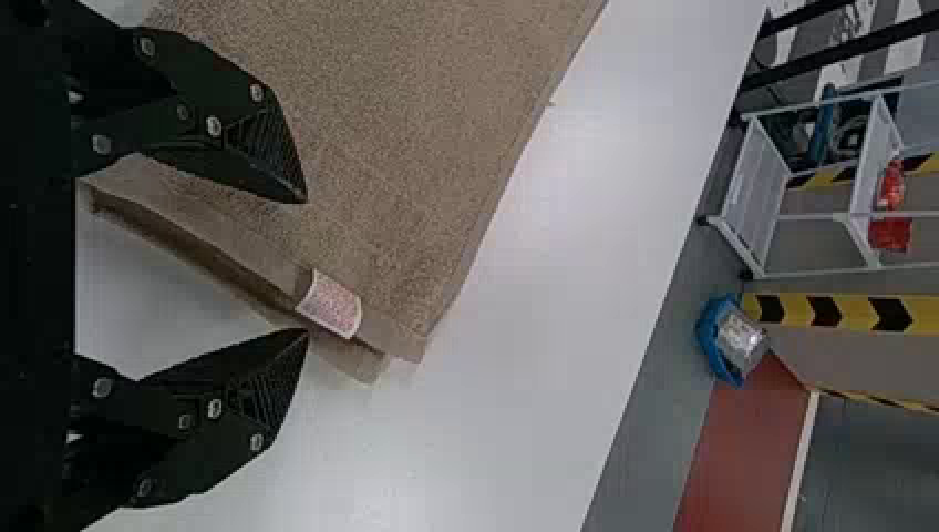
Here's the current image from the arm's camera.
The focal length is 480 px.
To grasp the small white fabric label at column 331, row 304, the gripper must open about 18 millimeters.
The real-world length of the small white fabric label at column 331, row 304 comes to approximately 26 millimeters.
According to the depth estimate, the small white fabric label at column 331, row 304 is 203 millimeters from the camera.
